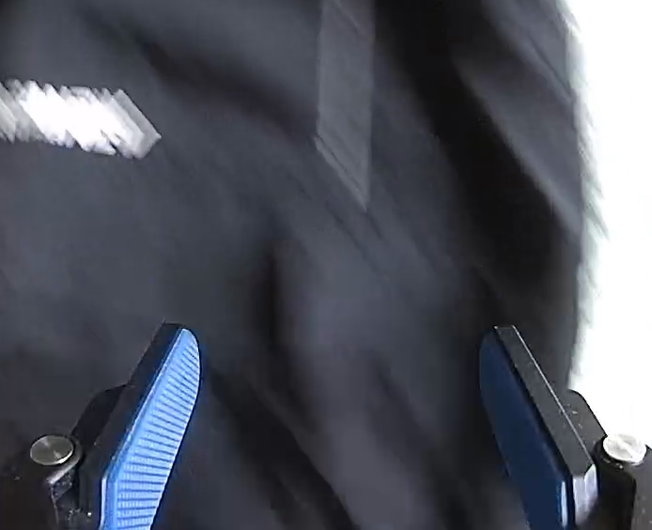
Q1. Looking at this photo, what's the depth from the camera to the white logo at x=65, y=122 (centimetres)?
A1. 19.4 centimetres.

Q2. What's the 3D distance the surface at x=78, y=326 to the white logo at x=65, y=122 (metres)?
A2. 0.074 metres.

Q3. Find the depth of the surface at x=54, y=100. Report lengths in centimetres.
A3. 19.3 centimetres.

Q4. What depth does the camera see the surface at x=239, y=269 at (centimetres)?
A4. 20.1 centimetres.

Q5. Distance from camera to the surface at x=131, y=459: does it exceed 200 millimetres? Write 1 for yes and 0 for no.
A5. 0

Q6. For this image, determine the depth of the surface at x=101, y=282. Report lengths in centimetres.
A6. 19.7 centimetres.

